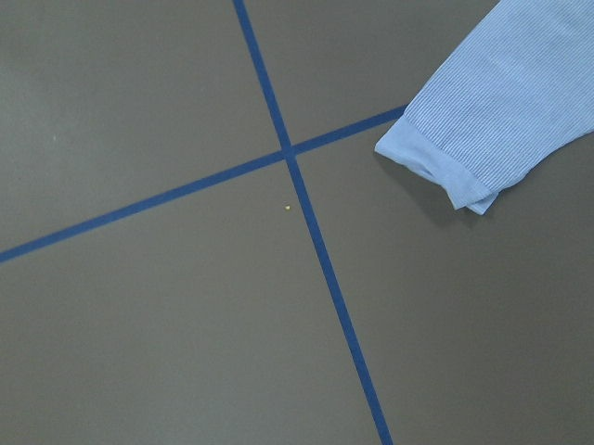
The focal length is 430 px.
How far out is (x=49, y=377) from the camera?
0.43 meters

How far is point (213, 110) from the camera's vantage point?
424mm

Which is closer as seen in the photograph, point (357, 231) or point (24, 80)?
point (357, 231)

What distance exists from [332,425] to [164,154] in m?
0.31

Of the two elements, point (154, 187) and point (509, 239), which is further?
point (154, 187)

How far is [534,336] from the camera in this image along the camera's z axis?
394 millimetres

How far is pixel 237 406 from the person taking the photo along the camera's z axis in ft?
1.36

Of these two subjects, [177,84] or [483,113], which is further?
[177,84]

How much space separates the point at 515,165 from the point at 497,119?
0.153ft

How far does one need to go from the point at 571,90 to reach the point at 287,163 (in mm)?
271

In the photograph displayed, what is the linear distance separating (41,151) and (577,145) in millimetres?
520

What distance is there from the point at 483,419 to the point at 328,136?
30.0 centimetres

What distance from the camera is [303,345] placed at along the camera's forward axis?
0.41 meters

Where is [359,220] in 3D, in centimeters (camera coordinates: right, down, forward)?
(5.9, -0.5, 41.0)

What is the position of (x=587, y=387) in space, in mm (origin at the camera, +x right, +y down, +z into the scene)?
(263, 148, 389)

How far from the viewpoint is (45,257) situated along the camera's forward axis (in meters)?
0.43

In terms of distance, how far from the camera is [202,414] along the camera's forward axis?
0.42 meters

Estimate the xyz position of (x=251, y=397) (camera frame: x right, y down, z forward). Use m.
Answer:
(-0.044, 0.165, 0.414)

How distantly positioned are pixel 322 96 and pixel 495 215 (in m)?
0.20

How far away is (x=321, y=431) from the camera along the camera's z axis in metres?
0.41

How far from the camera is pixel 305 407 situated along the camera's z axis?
0.41m
